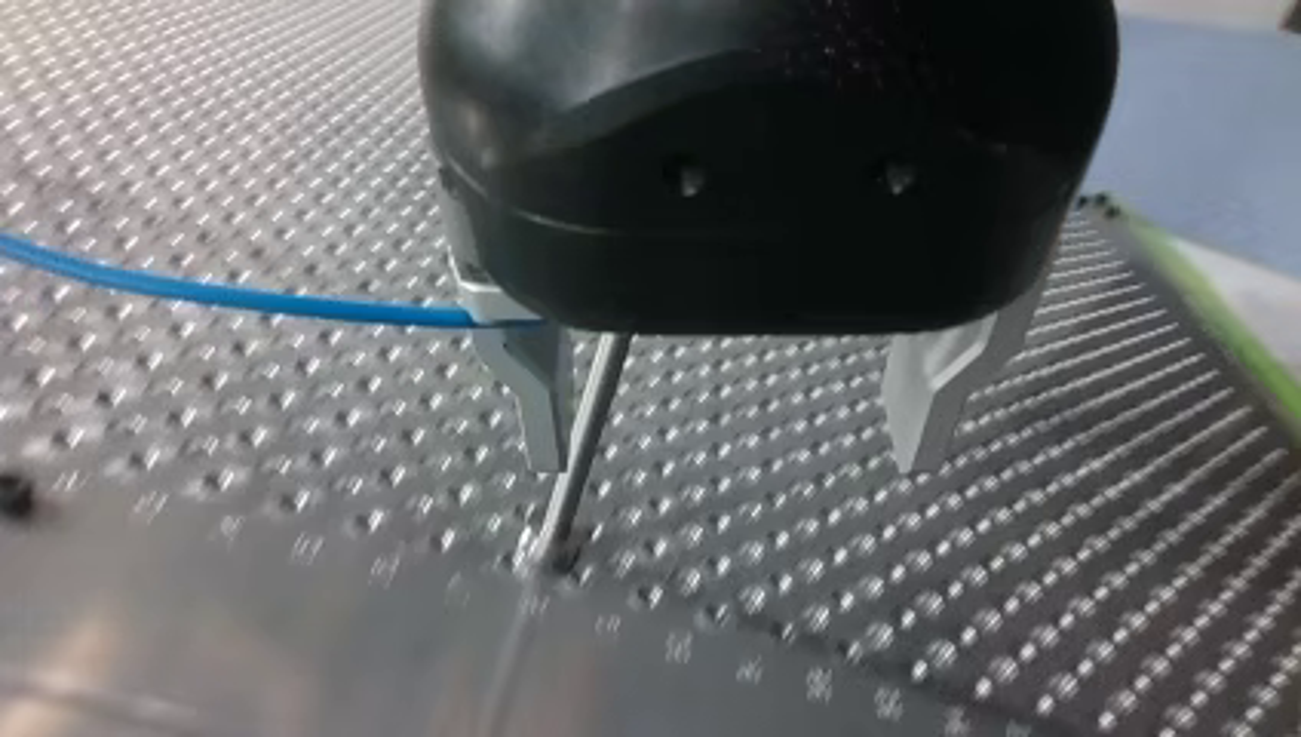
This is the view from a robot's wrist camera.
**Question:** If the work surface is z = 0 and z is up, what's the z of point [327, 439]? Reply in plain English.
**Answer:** Its height is 0 millimeters.

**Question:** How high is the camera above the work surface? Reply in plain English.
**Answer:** The camera is at 184 millimeters.

